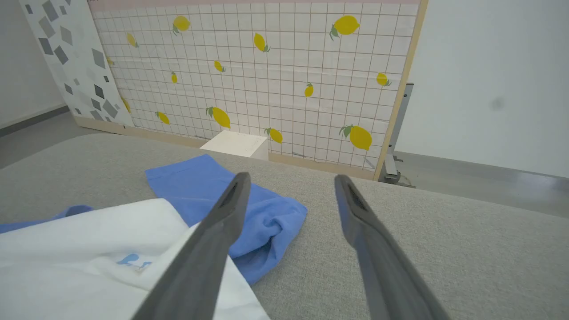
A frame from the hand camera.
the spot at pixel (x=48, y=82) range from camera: 144 cm
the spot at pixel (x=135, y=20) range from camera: 84 cm
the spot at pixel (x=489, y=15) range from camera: 66 cm
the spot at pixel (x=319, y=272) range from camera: 21 cm
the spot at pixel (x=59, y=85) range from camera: 119 cm
